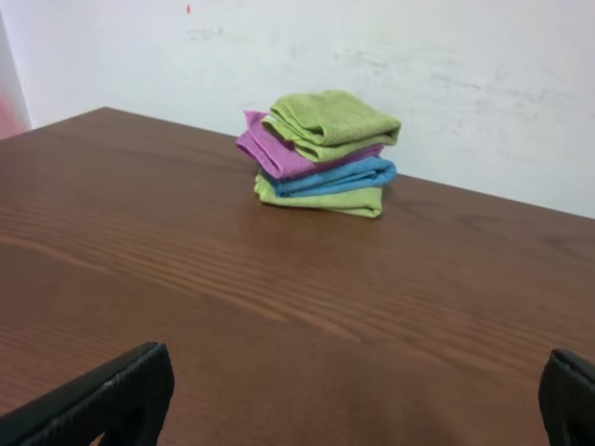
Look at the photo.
lateral gap from the fingertips to the cloth at (324, 122)	Left 1.4 inches
gripper approach offset of the cloth at (324, 122)	15.5 inches
